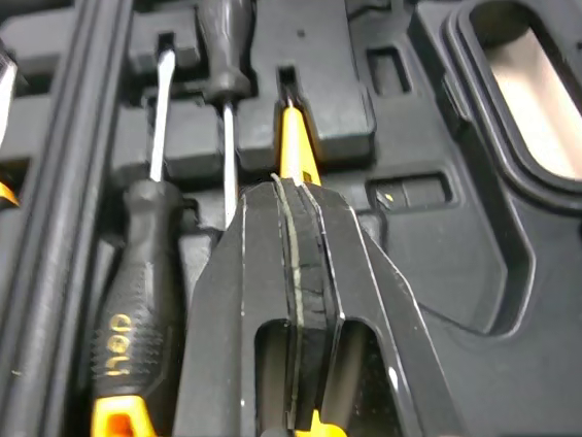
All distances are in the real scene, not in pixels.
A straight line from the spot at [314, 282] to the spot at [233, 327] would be 1.4 centimetres long.
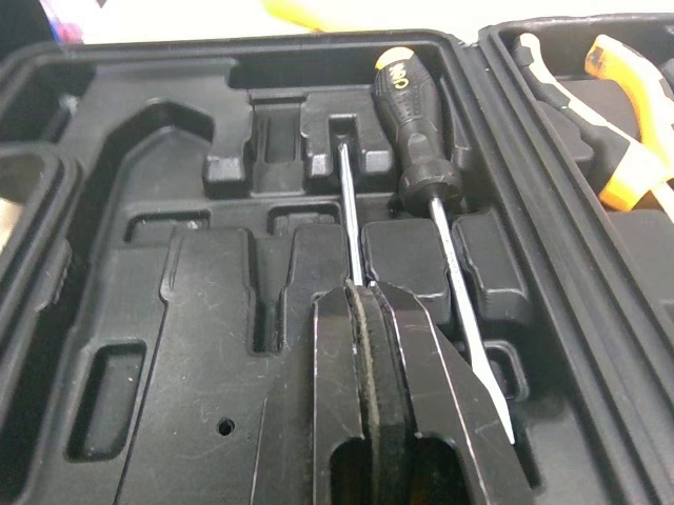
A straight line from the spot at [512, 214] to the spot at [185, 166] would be 11.9 centimetres long.
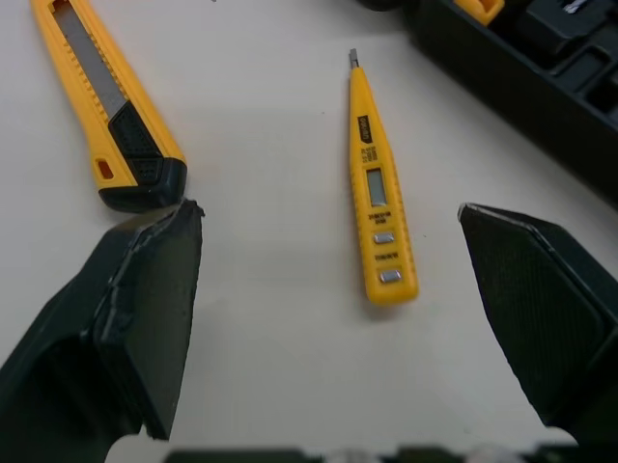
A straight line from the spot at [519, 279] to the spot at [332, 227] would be 8.7 centimetres long.
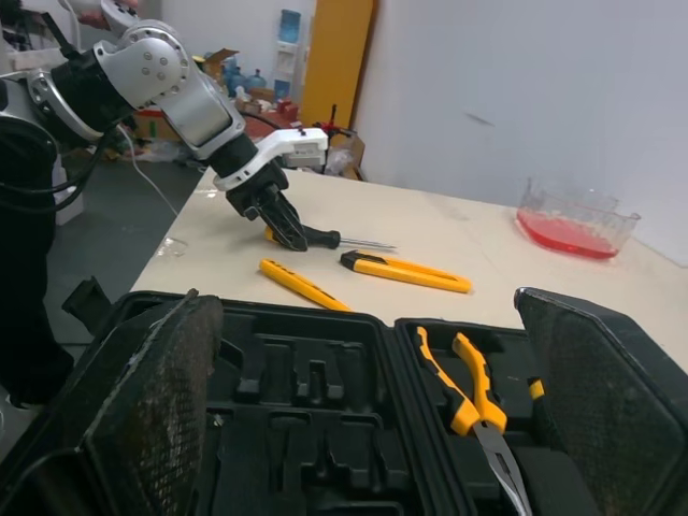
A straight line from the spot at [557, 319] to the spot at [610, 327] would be 1.4 centimetres long.
